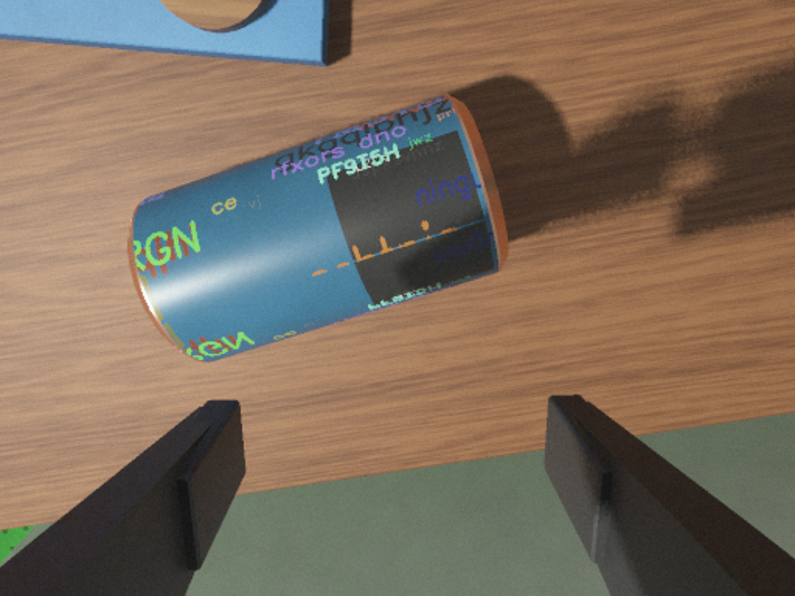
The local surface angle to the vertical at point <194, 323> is 71°.
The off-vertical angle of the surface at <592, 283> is 90°.
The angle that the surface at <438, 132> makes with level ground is 42°.
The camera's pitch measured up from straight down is 17°.
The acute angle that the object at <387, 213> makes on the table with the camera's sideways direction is 18°.
